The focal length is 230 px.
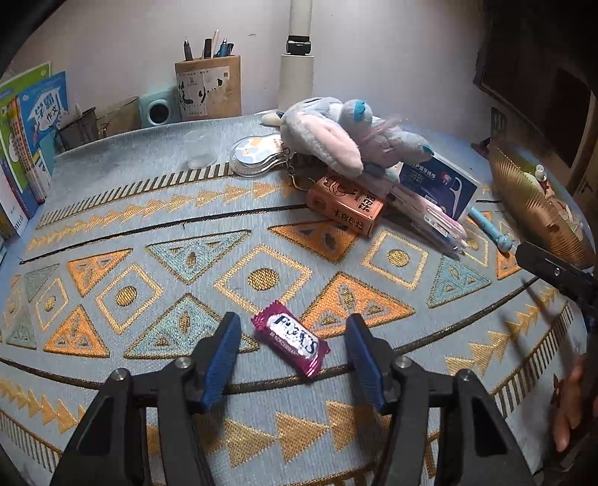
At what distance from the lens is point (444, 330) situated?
4.57 inches

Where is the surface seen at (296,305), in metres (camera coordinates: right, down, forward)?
(-0.002, 0.034, 0.125)

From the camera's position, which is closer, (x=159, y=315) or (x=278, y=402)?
(x=278, y=402)

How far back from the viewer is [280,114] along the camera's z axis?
0.821ft

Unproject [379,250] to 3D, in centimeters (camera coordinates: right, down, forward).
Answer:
(5.7, 0.5, 15.6)

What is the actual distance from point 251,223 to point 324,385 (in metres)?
0.12

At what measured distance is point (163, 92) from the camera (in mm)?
241

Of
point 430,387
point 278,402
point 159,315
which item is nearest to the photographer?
point 430,387

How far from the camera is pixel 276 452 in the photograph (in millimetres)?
72

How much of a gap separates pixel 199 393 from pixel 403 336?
0.11 metres

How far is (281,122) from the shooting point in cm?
16.5

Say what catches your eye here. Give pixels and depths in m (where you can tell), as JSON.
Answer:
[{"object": "orange box", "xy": [347, 206], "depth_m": 0.161}, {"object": "magenta candy packet", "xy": [291, 343], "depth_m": 0.101}, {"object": "pen holder", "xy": [209, 90], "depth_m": 0.225}, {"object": "lamp pole", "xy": [299, 63], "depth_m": 0.236}, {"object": "small clear cup", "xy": [199, 148]}, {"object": "blue plush toy", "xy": [336, 138], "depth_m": 0.128}]

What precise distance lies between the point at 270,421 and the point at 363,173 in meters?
0.18

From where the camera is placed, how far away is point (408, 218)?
182 mm

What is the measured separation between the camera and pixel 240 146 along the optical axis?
210 millimetres

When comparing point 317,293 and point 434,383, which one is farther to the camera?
point 317,293

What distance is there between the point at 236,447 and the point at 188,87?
13.47 inches

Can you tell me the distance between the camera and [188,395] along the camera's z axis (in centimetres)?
5.8
